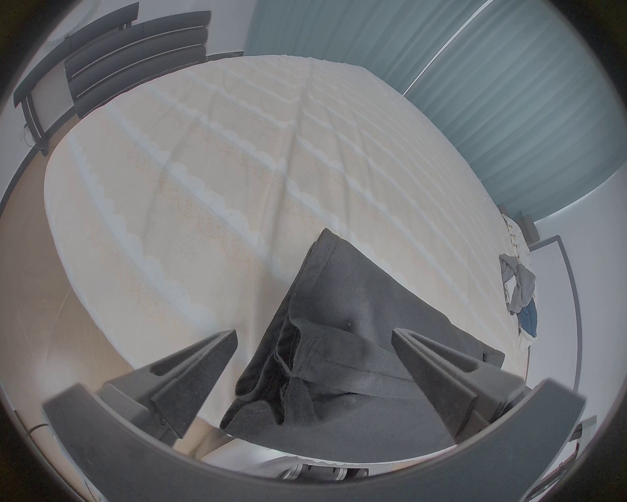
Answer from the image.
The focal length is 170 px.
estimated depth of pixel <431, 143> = 489 millimeters
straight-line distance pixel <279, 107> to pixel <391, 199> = 228 millimeters
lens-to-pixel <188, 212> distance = 123 millimeters
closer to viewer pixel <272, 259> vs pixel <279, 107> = Pixel <272, 259>
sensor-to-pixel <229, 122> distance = 171 millimeters
